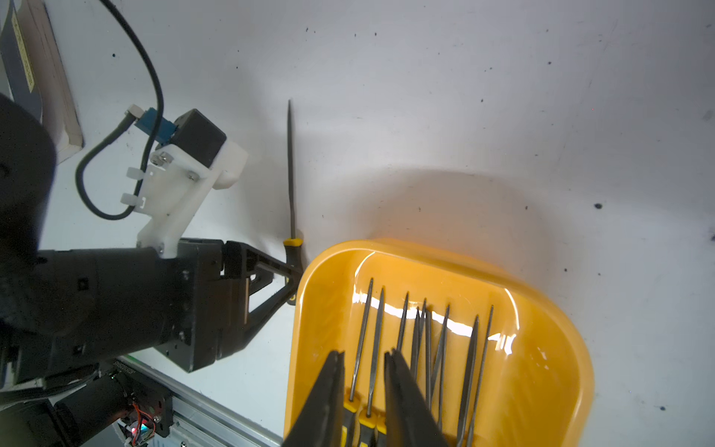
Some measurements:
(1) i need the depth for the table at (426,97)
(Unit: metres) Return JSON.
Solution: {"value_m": 0.187}
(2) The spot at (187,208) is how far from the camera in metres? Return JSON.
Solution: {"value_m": 0.158}
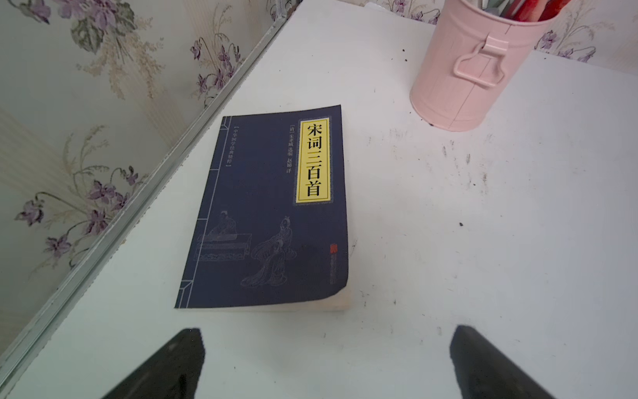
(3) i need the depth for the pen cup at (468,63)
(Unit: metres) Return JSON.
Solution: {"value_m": 0.224}
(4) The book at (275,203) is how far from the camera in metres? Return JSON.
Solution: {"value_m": 0.232}
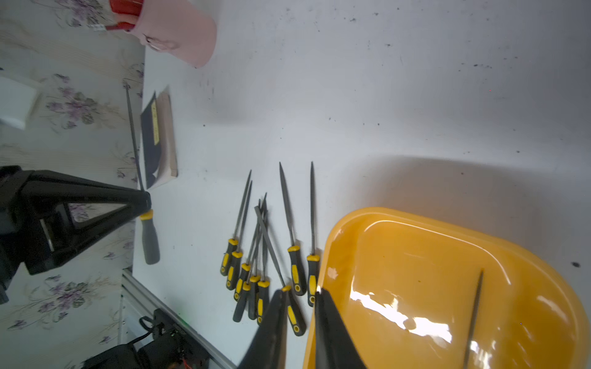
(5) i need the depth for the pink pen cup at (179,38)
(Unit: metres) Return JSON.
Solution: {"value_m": 0.346}
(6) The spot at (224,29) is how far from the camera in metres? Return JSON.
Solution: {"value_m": 0.375}
